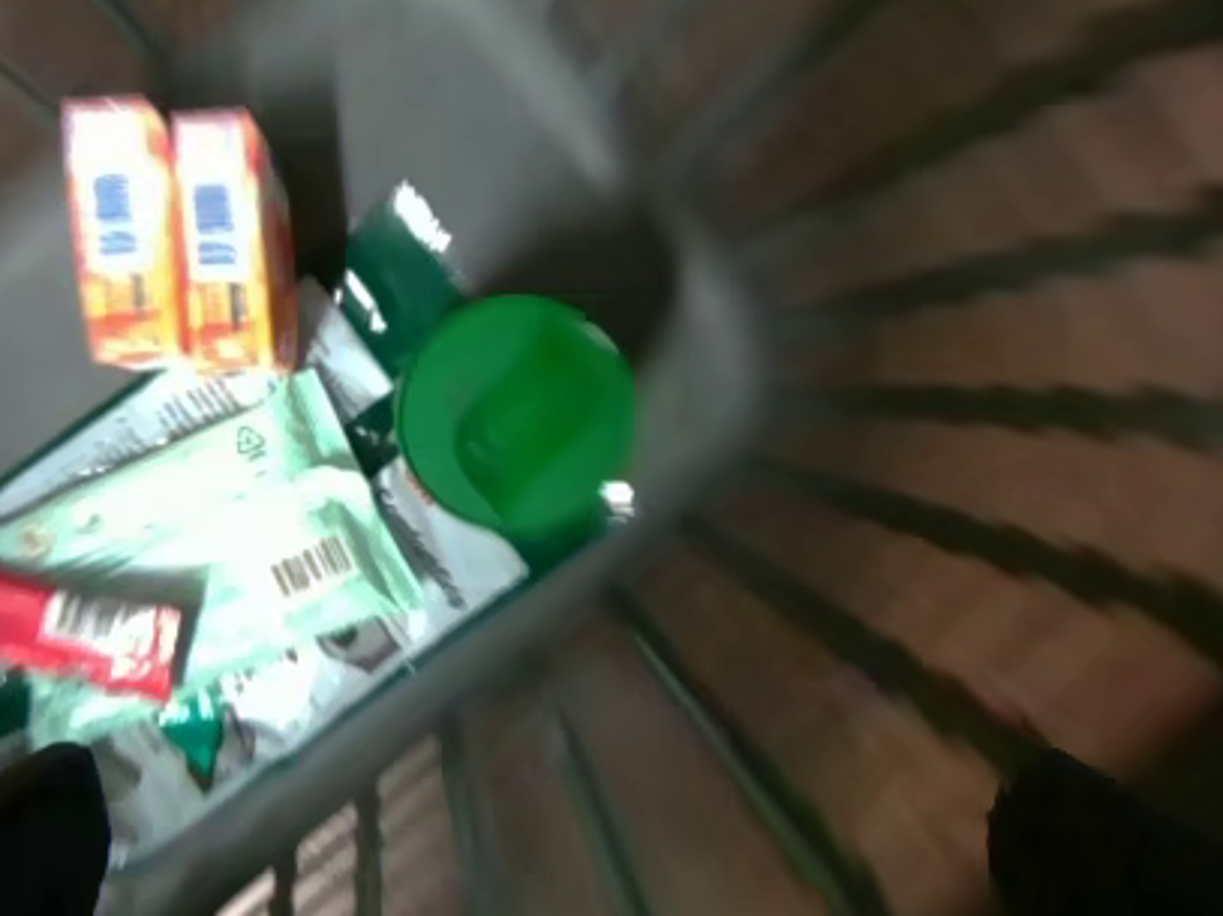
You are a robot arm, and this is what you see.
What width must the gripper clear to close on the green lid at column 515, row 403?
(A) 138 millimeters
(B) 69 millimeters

(B) 69 millimeters

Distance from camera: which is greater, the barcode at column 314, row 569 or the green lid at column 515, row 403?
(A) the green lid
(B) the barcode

(B) the barcode

